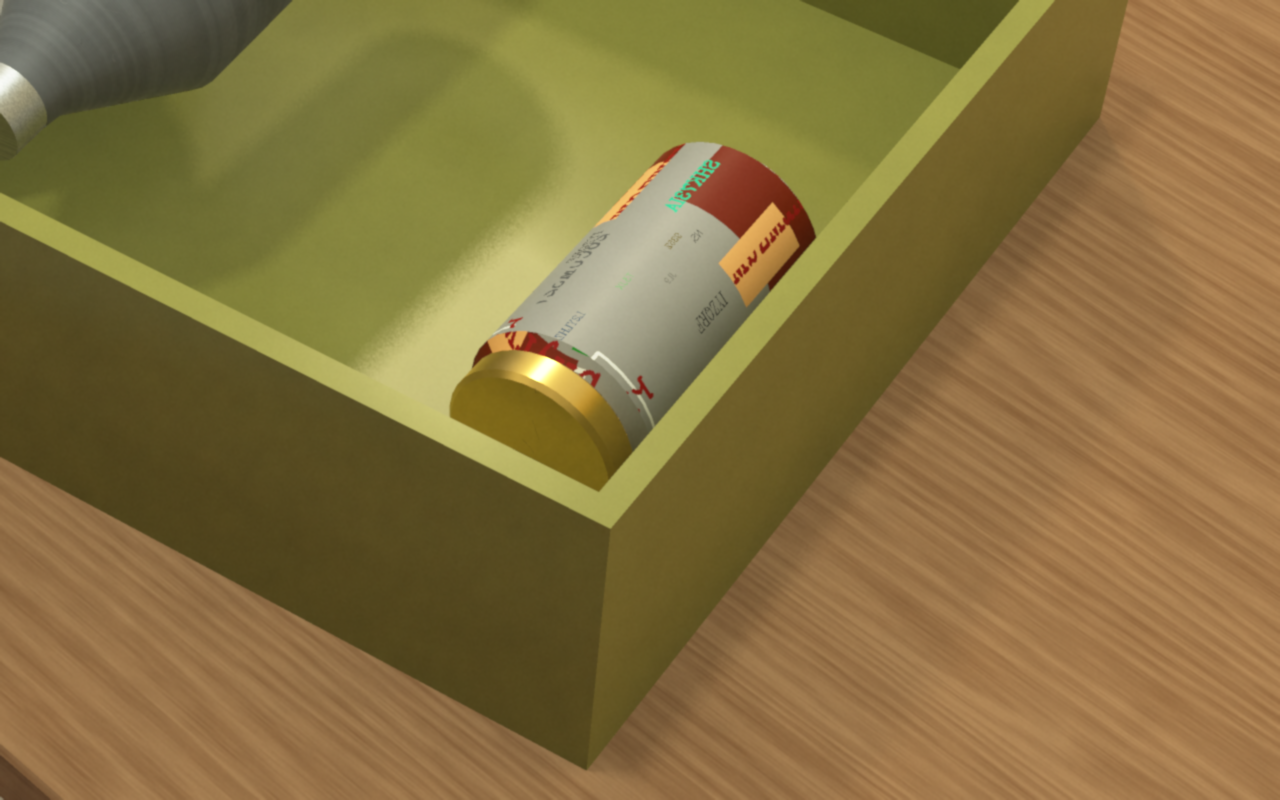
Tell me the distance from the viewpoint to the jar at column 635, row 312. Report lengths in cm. 101.7
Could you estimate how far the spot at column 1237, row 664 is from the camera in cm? 102.6
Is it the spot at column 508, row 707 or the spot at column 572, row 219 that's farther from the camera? spot at column 572, row 219
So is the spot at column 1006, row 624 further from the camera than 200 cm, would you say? no
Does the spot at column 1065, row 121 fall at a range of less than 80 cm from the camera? no
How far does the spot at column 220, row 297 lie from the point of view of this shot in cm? 110.9
